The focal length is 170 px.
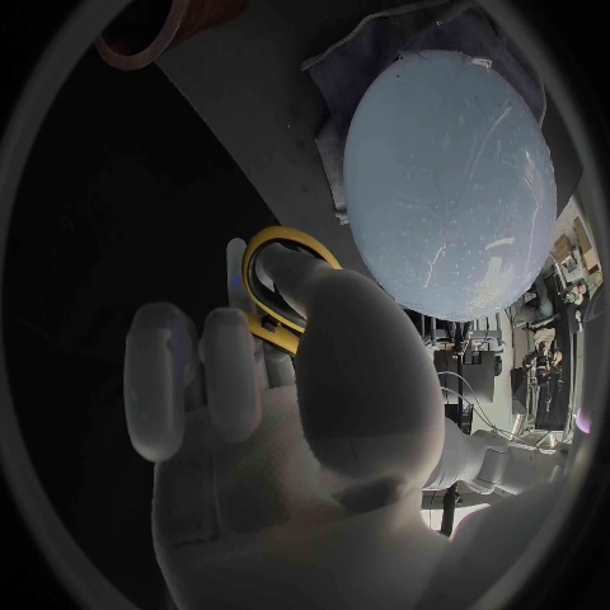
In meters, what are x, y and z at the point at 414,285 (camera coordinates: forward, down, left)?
(0.090, -0.009, -0.069)

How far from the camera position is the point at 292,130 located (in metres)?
0.17

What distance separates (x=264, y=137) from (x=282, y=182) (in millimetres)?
66

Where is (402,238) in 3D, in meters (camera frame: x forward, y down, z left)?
(0.080, -0.028, -0.055)

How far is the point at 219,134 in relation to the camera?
0.17 meters

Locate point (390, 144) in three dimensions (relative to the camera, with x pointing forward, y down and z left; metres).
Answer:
(0.065, -0.065, -0.045)

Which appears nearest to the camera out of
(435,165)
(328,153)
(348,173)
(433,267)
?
(435,165)

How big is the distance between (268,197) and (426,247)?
10.32 inches

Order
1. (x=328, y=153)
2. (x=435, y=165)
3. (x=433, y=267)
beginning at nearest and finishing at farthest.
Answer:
(x=435, y=165) < (x=433, y=267) < (x=328, y=153)

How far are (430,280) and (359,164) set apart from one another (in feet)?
0.23

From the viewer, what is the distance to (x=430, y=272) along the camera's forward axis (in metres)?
0.08

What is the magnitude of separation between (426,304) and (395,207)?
0.182 feet

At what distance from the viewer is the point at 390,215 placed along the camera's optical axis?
0.263ft

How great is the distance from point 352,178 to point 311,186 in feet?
0.52

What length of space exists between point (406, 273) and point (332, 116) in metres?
0.16

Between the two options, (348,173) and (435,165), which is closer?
(435,165)

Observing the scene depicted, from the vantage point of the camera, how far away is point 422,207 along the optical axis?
0.06m

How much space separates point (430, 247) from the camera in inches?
2.72

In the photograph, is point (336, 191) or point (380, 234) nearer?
point (380, 234)

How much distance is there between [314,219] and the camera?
0.30 m

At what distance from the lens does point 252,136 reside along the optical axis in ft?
0.59

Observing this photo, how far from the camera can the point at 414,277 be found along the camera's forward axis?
0.09m

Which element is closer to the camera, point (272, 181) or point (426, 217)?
point (426, 217)
